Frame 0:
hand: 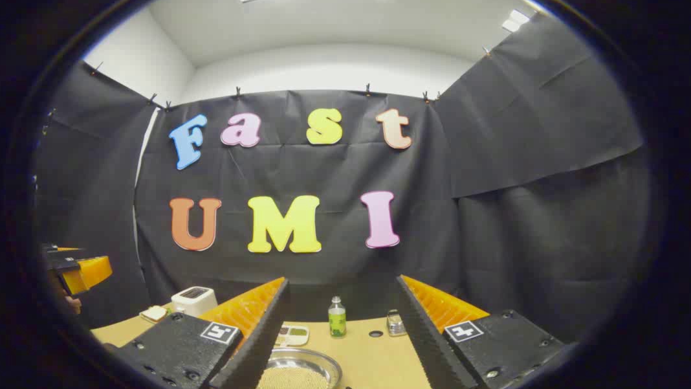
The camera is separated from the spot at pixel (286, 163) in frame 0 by 104.7 cm.
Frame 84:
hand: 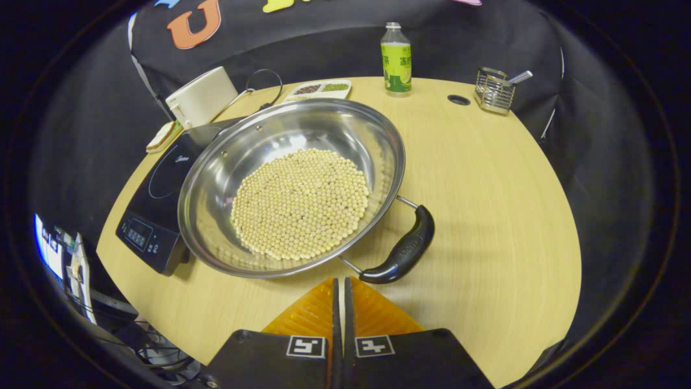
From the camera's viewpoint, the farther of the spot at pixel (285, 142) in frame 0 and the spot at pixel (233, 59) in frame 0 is the spot at pixel (233, 59) in frame 0.
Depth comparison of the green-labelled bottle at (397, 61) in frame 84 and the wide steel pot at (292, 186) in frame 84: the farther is the green-labelled bottle.
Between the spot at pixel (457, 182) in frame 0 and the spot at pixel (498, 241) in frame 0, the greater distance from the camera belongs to the spot at pixel (457, 182) in frame 0.
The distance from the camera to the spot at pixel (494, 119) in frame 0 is 69.9 cm.
